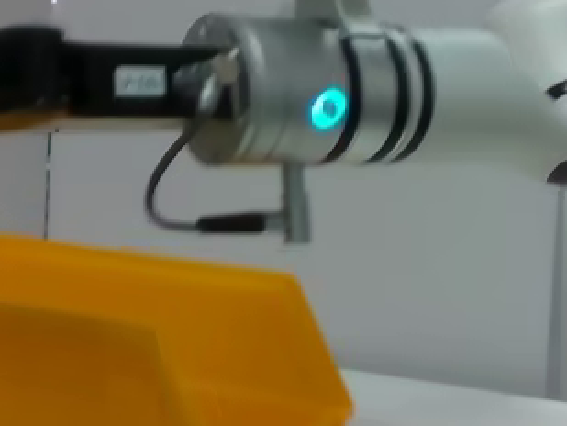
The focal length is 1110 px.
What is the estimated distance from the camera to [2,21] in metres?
0.824

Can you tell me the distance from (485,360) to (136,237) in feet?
0.950

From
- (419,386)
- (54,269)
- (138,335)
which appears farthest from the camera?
(419,386)

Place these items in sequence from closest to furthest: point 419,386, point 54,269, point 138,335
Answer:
point 138,335
point 54,269
point 419,386

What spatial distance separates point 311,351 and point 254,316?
1.30 inches

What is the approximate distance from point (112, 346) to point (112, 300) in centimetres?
15.2

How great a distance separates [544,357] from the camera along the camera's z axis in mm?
839

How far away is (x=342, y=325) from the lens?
34.29 inches

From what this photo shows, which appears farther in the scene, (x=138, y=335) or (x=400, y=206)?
(x=400, y=206)

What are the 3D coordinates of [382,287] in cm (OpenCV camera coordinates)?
(7.6, 5.7, 86.1)

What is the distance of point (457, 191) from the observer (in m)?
0.840

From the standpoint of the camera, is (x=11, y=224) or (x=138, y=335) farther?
(x=11, y=224)

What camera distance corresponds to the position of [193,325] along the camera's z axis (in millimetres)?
564

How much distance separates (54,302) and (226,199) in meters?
0.302

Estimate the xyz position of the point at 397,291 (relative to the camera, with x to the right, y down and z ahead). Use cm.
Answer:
(8.7, 5.9, 85.8)

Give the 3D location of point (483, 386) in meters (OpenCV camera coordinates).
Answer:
(0.150, 0.130, 0.850)

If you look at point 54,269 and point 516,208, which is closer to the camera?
point 54,269

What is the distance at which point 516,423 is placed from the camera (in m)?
0.746

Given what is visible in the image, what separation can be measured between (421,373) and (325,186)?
0.524ft

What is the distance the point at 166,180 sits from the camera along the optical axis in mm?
891

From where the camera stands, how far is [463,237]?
2.766ft

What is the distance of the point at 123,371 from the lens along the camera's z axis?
1.414 feet

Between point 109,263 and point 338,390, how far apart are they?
0.452 feet
